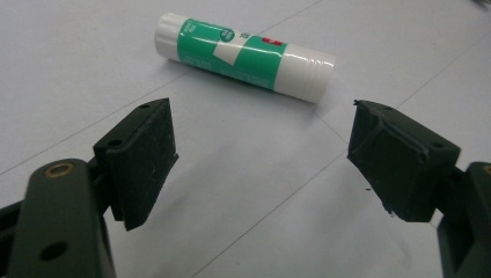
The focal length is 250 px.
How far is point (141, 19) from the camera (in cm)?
17.0
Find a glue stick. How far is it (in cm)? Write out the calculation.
Position in the image: (278, 66)
Edges: (157, 30), (328, 80)
Size in pixels = sqrt((328 - 157)^2 + (80 - 30)^2) = 178 px
True size: about 9.5 cm
Distance = focal length * true size / size in pixels = 250 * 9.5 / 178 = 13.3 cm
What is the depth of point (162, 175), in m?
0.095
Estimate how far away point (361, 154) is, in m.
0.095
